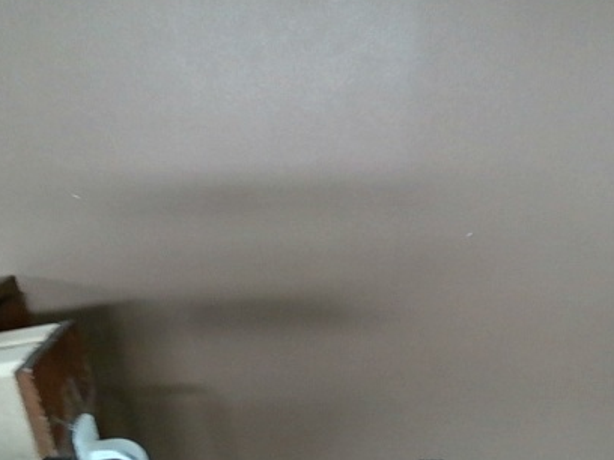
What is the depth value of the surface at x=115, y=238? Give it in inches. Approximately 19 inches
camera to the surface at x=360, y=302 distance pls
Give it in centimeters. Approximately 51 centimeters
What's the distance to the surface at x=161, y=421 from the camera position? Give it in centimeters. Approximately 53 centimeters
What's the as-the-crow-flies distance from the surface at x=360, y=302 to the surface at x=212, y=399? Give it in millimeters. Approximately 161 millimeters
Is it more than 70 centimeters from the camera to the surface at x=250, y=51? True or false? False
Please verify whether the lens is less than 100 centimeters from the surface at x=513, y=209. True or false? True
